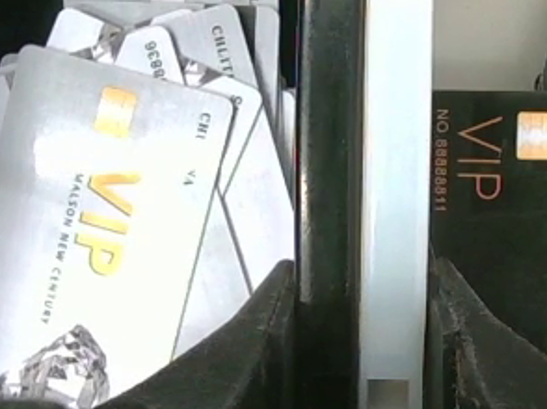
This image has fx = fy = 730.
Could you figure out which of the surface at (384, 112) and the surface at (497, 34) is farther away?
the surface at (497, 34)

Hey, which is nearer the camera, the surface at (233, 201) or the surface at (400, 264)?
the surface at (400, 264)

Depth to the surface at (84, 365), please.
175 mm

